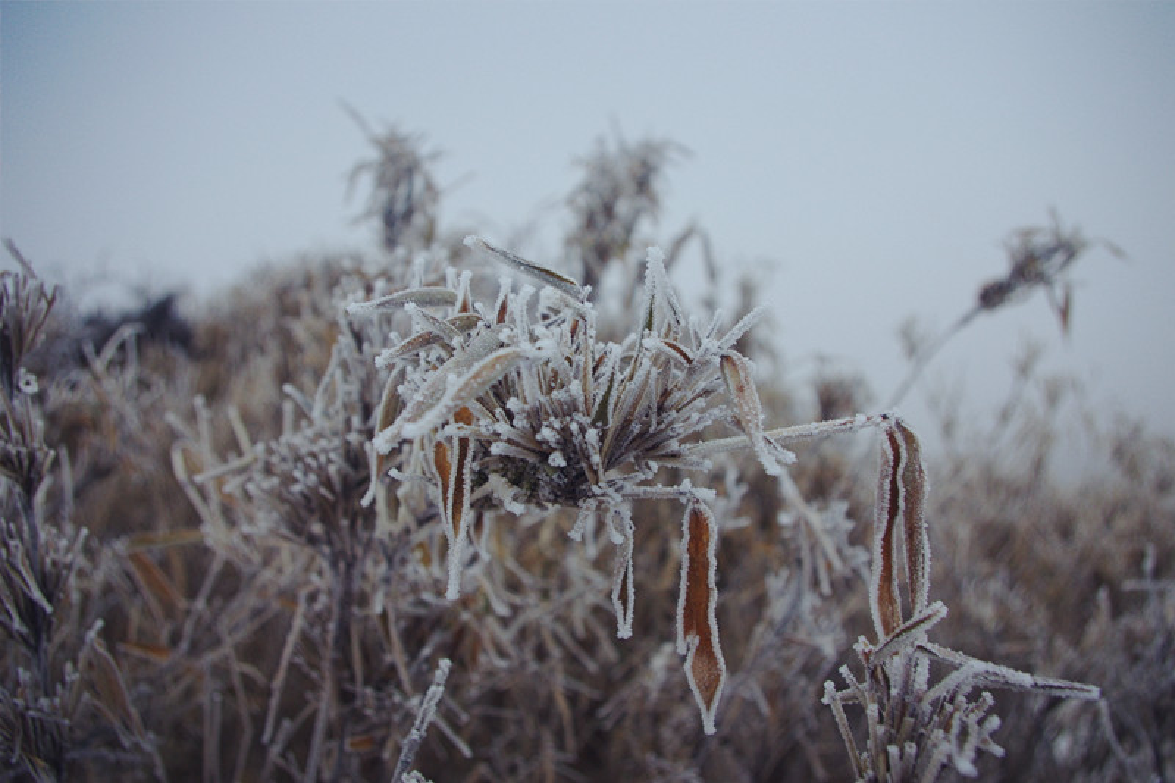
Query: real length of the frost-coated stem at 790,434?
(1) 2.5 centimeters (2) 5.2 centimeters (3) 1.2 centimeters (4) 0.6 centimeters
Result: (2)
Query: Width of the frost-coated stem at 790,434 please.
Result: 0.4 centimeters.
